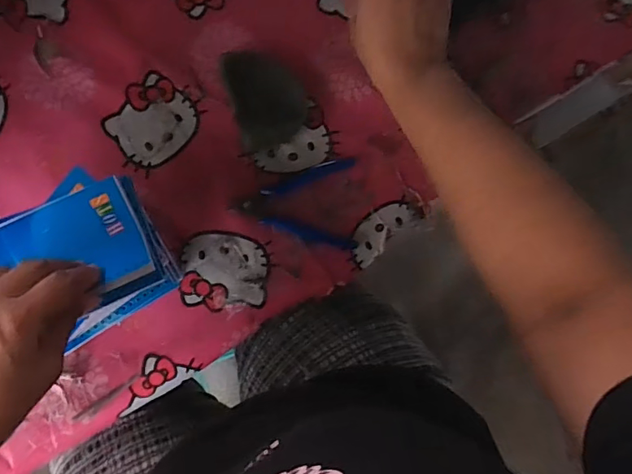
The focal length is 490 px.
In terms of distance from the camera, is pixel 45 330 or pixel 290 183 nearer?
pixel 45 330

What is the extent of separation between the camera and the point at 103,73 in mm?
432

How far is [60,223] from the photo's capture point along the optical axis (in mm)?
332

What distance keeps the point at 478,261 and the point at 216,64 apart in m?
0.29

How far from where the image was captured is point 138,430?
463 millimetres

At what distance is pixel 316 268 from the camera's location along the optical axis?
45.3cm

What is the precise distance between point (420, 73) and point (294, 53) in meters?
0.13

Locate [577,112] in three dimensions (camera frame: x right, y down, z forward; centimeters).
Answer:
(25.7, -12.3, 51.2)

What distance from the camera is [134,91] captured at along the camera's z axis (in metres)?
0.44

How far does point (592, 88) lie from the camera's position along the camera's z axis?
0.50 meters

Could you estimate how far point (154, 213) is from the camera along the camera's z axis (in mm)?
438

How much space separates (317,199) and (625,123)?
97.5cm

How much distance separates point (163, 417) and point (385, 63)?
395 mm

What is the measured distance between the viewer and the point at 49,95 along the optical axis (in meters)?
0.42

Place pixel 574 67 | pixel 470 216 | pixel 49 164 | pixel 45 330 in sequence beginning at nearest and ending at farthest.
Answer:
pixel 45 330
pixel 470 216
pixel 49 164
pixel 574 67

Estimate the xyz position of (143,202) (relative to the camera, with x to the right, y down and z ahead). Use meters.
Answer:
(-0.160, -0.032, 0.436)

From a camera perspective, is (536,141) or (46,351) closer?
(46,351)

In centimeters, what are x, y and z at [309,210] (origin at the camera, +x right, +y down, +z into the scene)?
(-0.8, -2.5, 45.9)

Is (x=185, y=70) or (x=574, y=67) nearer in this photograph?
(x=185, y=70)

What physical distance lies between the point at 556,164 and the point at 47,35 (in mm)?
1231

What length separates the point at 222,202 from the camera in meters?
0.45

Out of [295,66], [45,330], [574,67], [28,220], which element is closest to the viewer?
[45,330]

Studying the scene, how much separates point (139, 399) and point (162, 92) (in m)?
0.28
